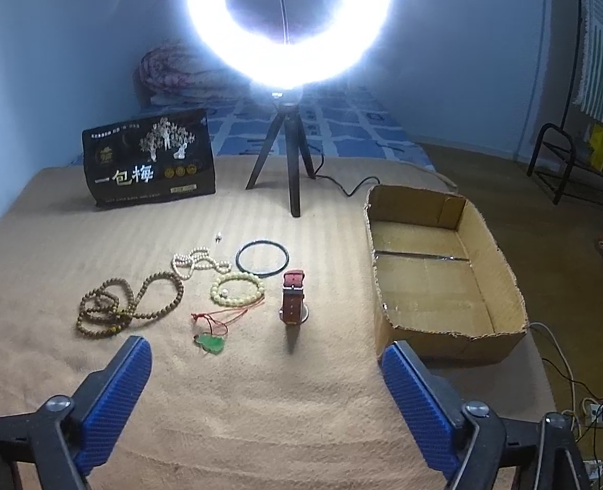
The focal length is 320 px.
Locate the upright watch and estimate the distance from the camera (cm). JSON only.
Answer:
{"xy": [293, 298], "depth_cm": 31.1}

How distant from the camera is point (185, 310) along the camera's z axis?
1.128 ft

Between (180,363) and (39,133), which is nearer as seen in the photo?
(180,363)

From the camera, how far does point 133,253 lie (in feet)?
1.365

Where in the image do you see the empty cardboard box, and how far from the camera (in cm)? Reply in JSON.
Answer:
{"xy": [442, 285], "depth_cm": 38.8}

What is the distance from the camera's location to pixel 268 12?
0.366 meters

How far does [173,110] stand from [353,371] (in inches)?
44.31

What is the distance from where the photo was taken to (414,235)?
0.464m

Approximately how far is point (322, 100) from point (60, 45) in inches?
37.87

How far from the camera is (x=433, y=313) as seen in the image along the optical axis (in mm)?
346

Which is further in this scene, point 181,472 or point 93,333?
point 93,333

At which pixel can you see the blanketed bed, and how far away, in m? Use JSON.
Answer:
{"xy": [262, 460], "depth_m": 0.223}

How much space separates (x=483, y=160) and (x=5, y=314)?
2.159m

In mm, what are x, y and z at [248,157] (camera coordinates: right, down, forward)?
(-112, -192, 670)

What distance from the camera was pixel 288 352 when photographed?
0.312m

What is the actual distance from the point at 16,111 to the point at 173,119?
0.472 m

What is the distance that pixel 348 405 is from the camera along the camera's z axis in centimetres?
27.1

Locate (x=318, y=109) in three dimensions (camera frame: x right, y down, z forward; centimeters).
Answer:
(6.7, -47.5, 104.8)

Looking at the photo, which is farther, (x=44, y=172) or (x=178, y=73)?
(x=178, y=73)

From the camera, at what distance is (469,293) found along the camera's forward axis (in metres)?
0.378
